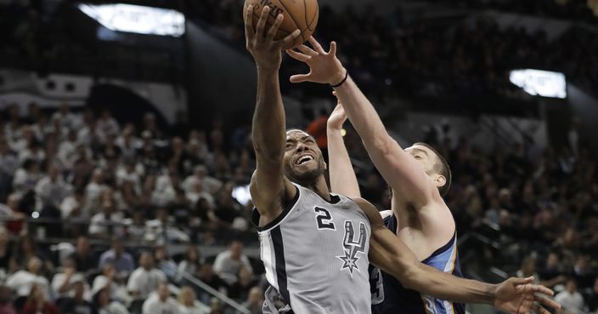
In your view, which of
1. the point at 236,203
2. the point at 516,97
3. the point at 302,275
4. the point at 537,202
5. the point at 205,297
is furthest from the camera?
the point at 516,97

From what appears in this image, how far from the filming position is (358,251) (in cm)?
452

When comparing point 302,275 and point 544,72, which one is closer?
point 302,275

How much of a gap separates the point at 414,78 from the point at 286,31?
19518 mm

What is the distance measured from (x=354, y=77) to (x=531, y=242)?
6.78 metres

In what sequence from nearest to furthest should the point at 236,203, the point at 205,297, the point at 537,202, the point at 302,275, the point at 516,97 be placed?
1. the point at 302,275
2. the point at 205,297
3. the point at 236,203
4. the point at 537,202
5. the point at 516,97

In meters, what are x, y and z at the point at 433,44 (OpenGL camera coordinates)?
(3.63, 3.02, -25.58)

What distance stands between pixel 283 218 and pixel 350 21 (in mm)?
20561

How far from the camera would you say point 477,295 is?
4.55 meters

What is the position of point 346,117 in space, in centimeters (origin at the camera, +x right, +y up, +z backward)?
(27, 22, -531)

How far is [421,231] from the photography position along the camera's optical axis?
16.3ft

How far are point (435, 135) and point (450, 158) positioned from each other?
1.92 meters

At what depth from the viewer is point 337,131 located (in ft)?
18.6

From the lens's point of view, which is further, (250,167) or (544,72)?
(544,72)

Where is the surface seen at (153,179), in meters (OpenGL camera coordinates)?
(-2.20, -0.33, -14.33)

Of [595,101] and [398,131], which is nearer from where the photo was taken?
[398,131]

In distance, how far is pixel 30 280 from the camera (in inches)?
425

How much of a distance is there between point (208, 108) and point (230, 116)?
616mm

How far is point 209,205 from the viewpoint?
14.4 m

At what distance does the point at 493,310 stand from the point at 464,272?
1463 mm

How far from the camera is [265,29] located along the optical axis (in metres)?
3.79

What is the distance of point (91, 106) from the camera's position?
1995 centimetres

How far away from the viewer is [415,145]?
538cm
